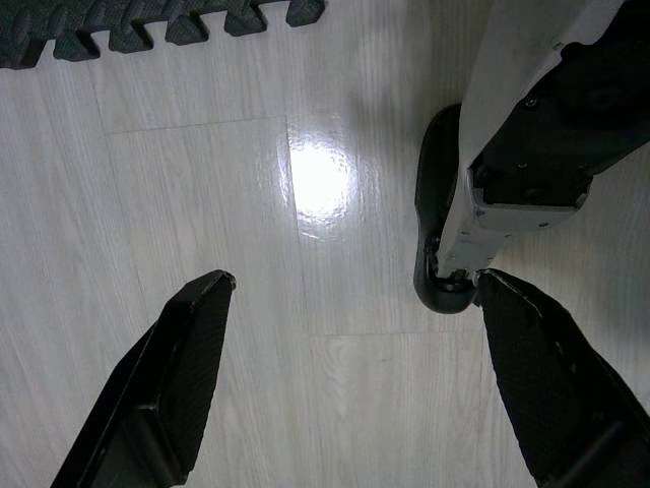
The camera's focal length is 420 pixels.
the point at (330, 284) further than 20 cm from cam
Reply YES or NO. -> YES
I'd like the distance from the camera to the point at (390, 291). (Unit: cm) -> 50.2 cm
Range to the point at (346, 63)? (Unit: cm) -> 42.1 cm
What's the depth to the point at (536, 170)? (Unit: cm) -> 18.3 cm
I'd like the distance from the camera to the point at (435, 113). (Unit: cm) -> 42.7 cm
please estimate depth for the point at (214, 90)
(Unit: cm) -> 44.7 cm
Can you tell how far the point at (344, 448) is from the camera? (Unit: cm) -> 58.0 cm
